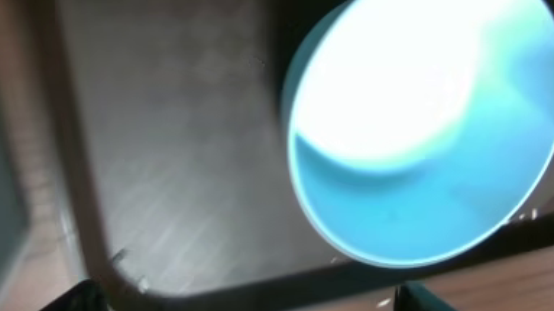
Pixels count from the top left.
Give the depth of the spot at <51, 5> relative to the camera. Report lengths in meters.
Maybe 0.168 m.
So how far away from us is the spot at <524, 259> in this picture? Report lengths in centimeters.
I'd estimate 29.3 cm.
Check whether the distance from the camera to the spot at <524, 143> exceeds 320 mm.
no
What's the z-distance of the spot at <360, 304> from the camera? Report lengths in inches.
It's about 10.6 in away.
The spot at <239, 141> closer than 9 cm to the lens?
no
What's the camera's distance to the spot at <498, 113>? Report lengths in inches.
Depth: 8.7 in.
